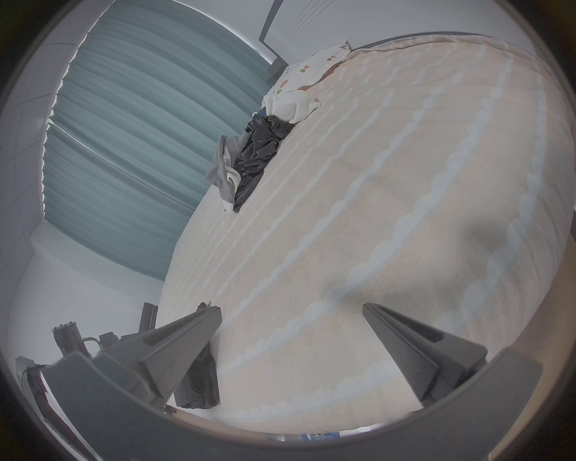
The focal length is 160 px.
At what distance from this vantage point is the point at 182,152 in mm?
1266

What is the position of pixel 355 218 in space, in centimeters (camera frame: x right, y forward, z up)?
(7.0, 15.5, 1.3)

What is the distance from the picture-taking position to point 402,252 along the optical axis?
0.11m

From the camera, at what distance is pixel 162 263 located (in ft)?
6.46

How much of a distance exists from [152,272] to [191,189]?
1654 millimetres

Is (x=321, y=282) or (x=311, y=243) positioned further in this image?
(x=311, y=243)

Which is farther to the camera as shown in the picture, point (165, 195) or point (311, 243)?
point (165, 195)

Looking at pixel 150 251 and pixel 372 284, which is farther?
pixel 150 251

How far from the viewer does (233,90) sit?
1073mm

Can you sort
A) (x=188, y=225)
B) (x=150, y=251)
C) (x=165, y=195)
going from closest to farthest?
(x=188, y=225) → (x=165, y=195) → (x=150, y=251)

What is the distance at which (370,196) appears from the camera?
0.494 ft

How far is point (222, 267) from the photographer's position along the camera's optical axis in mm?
339

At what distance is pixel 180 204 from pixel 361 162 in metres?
1.96

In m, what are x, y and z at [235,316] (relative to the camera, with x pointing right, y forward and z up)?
(-0.085, 0.229, -0.140)

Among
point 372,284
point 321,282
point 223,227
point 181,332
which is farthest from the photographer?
point 223,227

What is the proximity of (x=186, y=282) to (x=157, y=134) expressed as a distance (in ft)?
4.93

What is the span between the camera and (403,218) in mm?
117

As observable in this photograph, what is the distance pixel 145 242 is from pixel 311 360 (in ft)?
8.30

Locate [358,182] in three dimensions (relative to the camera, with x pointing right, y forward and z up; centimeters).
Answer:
(8.3, 17.0, 5.7)

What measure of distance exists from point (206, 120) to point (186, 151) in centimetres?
36.3

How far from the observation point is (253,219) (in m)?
0.33

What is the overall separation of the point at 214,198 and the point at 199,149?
94.5cm

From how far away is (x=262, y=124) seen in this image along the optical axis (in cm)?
38.9
